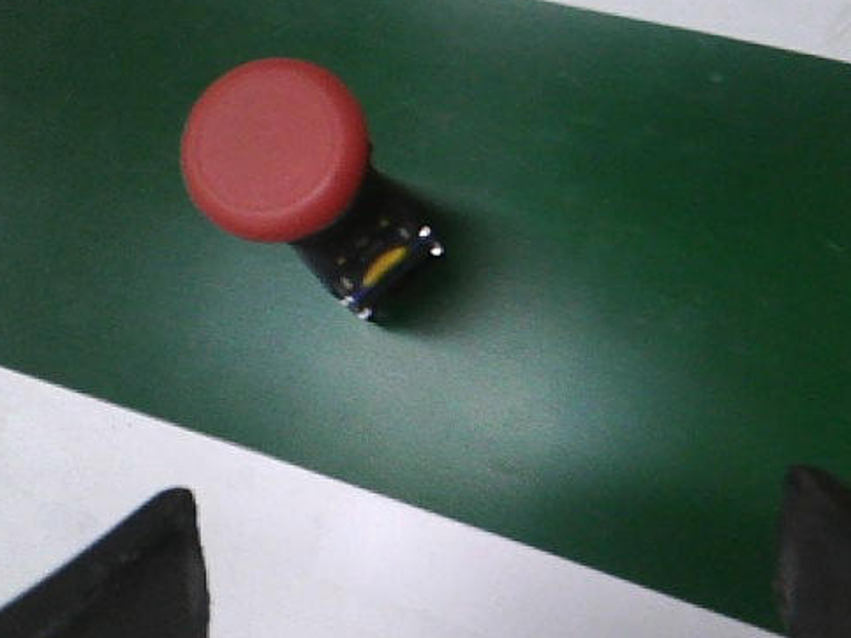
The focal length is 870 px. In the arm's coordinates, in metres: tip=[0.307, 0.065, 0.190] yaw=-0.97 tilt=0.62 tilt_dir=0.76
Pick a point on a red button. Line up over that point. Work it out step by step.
Red button: pixel (273, 136)
Spot straight below the gripper: (551, 542)
Error right in the picture ~ -0.044 m
Error up in the picture ~ 0.074 m
Picture right, in the arm's axes = (cos(yaw), sin(yaw)) = (cos(-0.97), sin(-0.97)) = (0.565, -0.825)
Picture up, in the arm's axes = (-sin(yaw), cos(yaw)) = (0.825, 0.565)
Move = error right * picture right + error up * picture up = -0.044 * (0.565, -0.825) + 0.074 * (0.825, 0.565) = (0.036, 0.078) m
Goal = tip + move = (0.307, 0.065) + (0.036, 0.078) = (0.343, 0.143) m
Distance to move = sqrt(0.036**2 + 0.078**2) = 0.086 m
Lined up before the move (within 0.02 m)? 0.086 >= 0.02, so no
